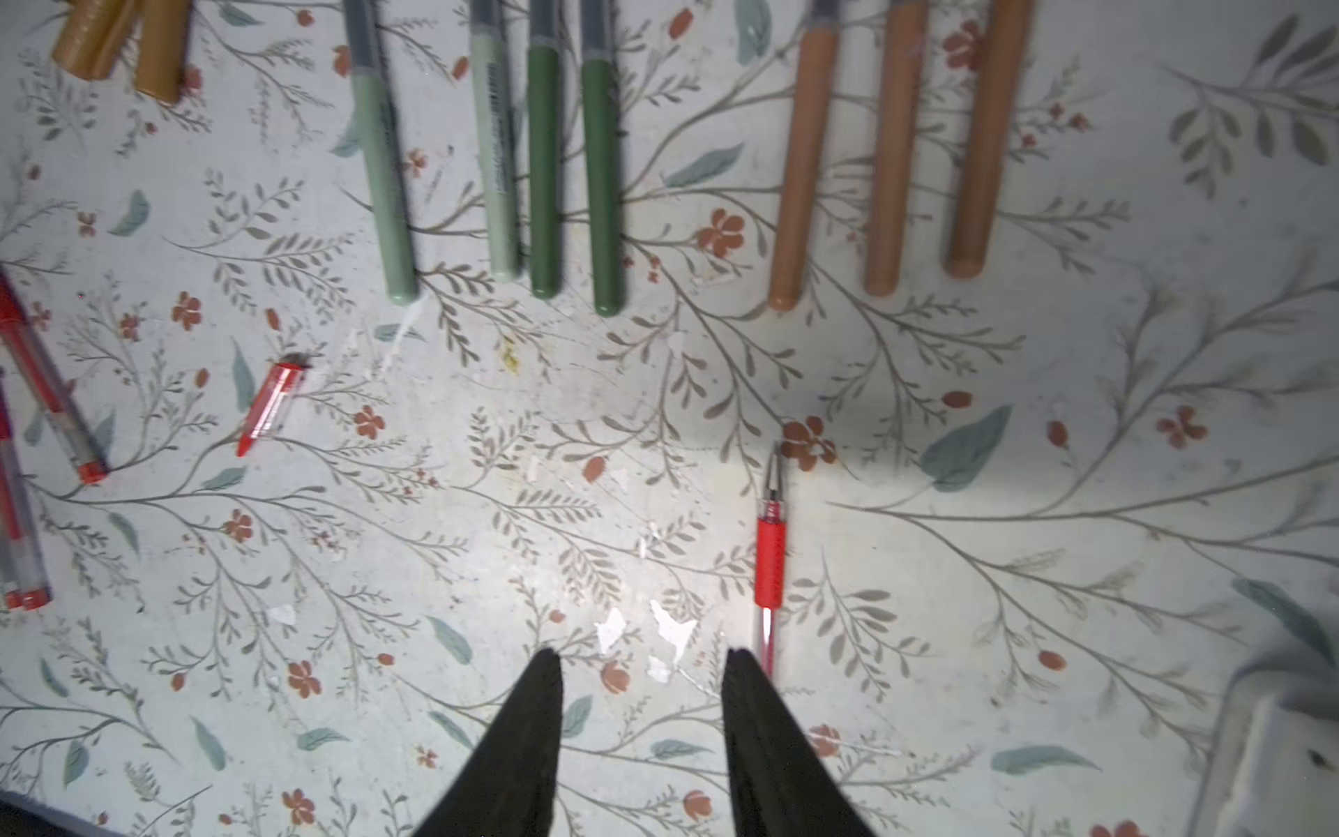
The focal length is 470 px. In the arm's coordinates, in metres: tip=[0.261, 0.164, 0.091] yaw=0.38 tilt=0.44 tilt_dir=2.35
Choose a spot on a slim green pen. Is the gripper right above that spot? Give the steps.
Slim green pen: pixel (490, 167)
Spot straight below the gripper: (692, 538)
Error right in the picture: about -0.075 m
Error up in the picture: about 0.130 m
Picture right, in the arm's axes = (cos(yaw), sin(yaw)) = (cos(0.38), sin(0.38)) = (0.929, 0.371)
Picture up, in the arm's axes = (-sin(yaw), cos(yaw)) = (-0.371, 0.929)
Move = error right * picture right + error up * picture up = -0.075 * (0.929, 0.371) + 0.130 * (-0.371, 0.929) = (-0.118, 0.093) m
Target = tip + move = (0.261, 0.164) + (-0.118, 0.093) = (0.143, 0.257) m
Distance to move = sqrt((-0.118)^2 + 0.093^2) = 0.150 m
Lined up (within 0.02 m)? 0.150 >= 0.02, so no
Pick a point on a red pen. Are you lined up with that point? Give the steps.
Red pen: pixel (95, 469)
Spot straight below the gripper: (692, 538)
Error right in the picture: about -0.294 m
Error up in the picture: about 0.014 m
Picture right, in the arm's axes = (cos(yaw), sin(yaw)) = (cos(0.38), sin(0.38)) = (0.929, 0.371)
Picture up, in the arm's axes = (-sin(yaw), cos(yaw)) = (-0.371, 0.929)
Move = error right * picture right + error up * picture up = -0.294 * (0.929, 0.371) + 0.014 * (-0.371, 0.929) = (-0.278, -0.096) m
Target = tip + move = (0.261, 0.164) + (-0.278, -0.096) = (-0.017, 0.068) m
Distance to move = sqrt((-0.278)^2 + (-0.096)^2) = 0.294 m
Lined up (within 0.02 m)? 0.294 >= 0.02, so no
